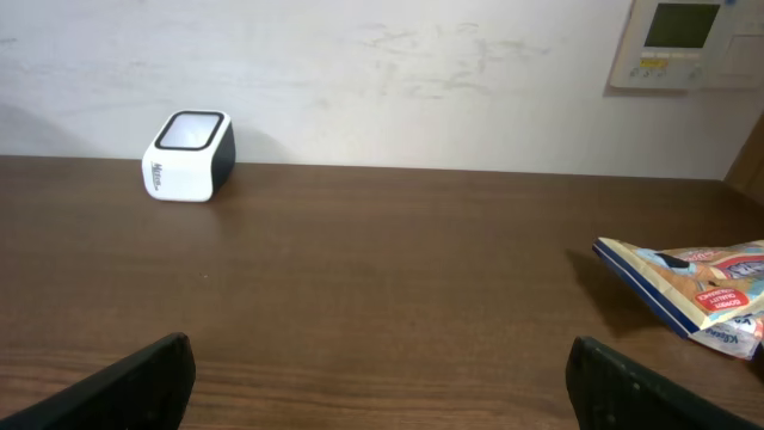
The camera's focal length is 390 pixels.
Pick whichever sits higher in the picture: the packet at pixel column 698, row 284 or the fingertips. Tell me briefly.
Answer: In the picture, the packet at pixel column 698, row 284 appears higher than the fingertips.
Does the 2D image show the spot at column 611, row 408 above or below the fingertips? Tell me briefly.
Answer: In the 2D image, the spot at column 611, row 408 is below the fingertips.
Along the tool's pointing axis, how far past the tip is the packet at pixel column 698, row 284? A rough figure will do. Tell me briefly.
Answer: Close to 16 cm.
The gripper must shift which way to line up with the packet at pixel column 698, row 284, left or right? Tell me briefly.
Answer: Confirmed: right.
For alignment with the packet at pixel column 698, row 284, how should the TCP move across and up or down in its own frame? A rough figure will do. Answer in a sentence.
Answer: It's 23 cm right and 9 cm down in the gripper's frame.
